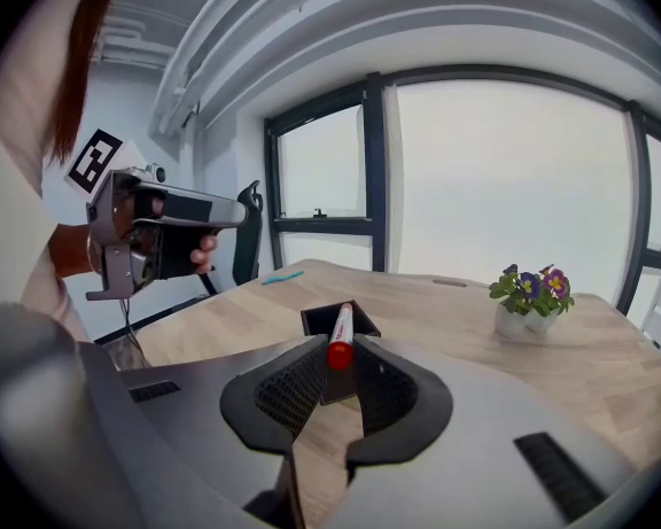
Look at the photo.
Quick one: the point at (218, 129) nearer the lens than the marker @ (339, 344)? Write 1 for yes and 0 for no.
0
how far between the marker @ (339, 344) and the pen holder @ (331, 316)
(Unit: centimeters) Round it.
I'd say 17cm.
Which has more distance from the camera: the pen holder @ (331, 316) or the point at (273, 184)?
Farther: the point at (273, 184)
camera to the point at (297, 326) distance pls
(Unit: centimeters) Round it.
Roughly 40cm.
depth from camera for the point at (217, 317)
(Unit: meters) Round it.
0.43m from the camera.
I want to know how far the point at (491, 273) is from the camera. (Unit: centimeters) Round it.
It's about 70cm away.
